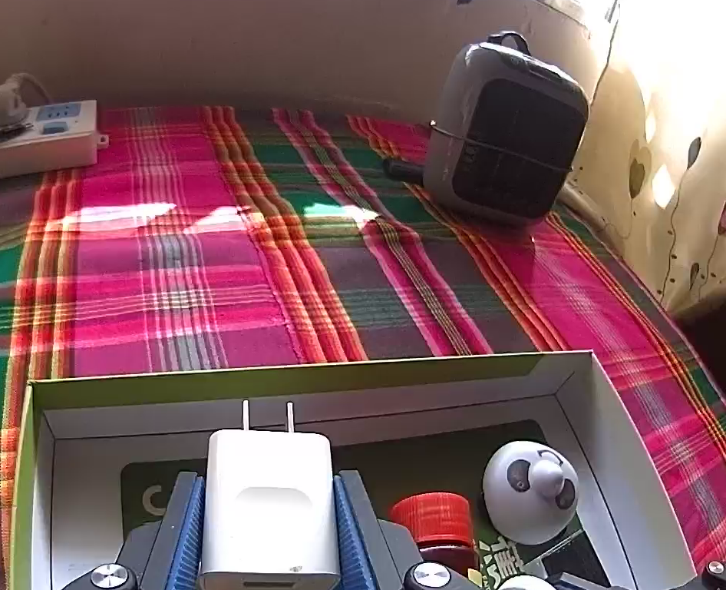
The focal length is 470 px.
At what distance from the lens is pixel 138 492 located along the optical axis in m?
0.14

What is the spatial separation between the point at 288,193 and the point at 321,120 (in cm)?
15.8

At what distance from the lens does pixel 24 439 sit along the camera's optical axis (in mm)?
104

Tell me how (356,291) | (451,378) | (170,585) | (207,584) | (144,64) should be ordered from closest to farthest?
(170,585), (207,584), (451,378), (356,291), (144,64)

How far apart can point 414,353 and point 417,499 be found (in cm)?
9.9

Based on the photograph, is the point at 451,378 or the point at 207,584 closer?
the point at 207,584

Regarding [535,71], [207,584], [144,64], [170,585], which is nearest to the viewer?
[170,585]

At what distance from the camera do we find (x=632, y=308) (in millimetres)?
359

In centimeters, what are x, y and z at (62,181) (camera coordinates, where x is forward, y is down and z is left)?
(25.8, -8.2, 19.0)

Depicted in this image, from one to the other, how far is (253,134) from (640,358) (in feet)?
1.15

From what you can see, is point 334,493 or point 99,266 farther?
point 99,266

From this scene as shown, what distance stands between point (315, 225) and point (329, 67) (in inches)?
9.90

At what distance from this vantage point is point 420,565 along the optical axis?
0.08m

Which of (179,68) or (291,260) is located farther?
(179,68)

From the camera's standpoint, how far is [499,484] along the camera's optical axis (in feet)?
0.55

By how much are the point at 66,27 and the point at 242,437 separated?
1.398 ft

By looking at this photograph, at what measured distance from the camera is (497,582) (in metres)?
0.15

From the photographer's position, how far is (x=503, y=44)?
0.35 meters

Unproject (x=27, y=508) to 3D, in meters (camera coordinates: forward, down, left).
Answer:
(0.096, 0.058, 0.091)

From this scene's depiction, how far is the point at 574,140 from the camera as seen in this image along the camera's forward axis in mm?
326

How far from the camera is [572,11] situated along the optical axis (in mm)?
485

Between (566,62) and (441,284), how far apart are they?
1.452ft

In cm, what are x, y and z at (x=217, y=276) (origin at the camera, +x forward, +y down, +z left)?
(22.9, -1.0, 7.2)
